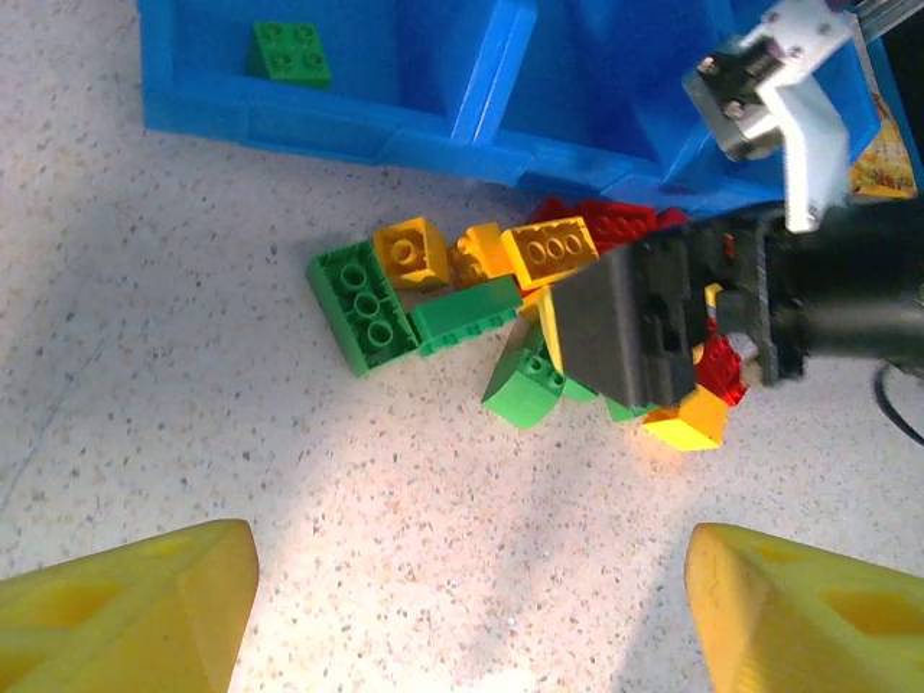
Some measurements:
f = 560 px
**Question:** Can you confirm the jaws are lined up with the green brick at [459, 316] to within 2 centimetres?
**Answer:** No

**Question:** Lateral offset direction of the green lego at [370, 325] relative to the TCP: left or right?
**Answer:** Left

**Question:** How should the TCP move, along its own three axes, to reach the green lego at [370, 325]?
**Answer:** 0.051 metres left, 0.046 metres down, 0.188 metres forward

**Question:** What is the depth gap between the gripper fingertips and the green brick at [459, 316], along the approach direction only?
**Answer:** 0.201 metres

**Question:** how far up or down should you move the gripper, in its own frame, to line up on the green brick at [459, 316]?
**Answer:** 0.047 metres down

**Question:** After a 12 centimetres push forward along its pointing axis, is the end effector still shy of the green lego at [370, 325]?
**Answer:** Yes

